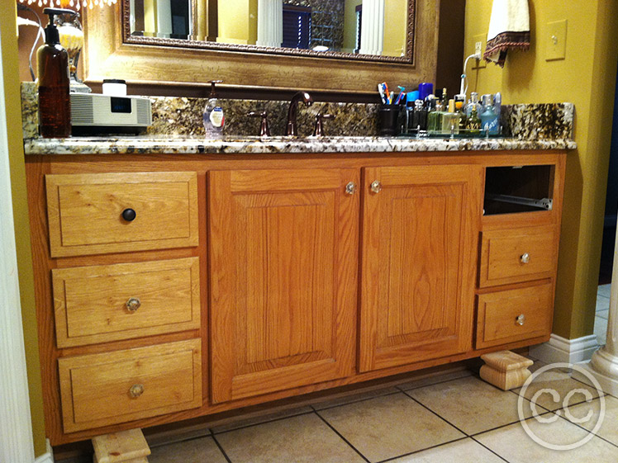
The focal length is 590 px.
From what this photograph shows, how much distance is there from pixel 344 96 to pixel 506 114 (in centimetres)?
64

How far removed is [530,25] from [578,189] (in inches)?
25.8

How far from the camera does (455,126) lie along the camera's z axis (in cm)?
227

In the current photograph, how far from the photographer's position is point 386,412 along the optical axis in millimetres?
1897

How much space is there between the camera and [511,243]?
2018 millimetres

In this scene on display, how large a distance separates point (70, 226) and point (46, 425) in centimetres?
48

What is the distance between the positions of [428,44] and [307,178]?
1.17m

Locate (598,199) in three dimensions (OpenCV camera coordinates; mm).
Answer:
(1051, -117, 2152)

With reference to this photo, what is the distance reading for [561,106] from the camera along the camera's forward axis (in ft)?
6.98

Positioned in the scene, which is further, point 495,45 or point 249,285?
point 495,45

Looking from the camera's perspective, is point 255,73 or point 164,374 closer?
point 164,374

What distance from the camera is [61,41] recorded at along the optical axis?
1748 millimetres

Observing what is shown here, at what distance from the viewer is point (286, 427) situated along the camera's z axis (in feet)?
5.85

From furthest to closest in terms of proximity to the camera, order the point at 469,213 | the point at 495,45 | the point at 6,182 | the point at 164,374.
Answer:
the point at 495,45, the point at 469,213, the point at 164,374, the point at 6,182

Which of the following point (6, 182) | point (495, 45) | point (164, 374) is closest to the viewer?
point (6, 182)

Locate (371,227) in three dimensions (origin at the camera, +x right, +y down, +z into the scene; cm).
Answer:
(18, -1, 173)

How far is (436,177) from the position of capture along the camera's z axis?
5.97 ft

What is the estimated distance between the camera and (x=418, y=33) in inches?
96.2

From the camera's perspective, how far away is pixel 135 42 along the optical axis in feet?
6.39

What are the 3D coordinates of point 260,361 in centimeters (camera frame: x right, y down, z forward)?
(-13, 36, 165)

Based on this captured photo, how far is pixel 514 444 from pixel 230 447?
815 millimetres

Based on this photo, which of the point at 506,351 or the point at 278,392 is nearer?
the point at 278,392

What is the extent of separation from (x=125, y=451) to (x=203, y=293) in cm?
42
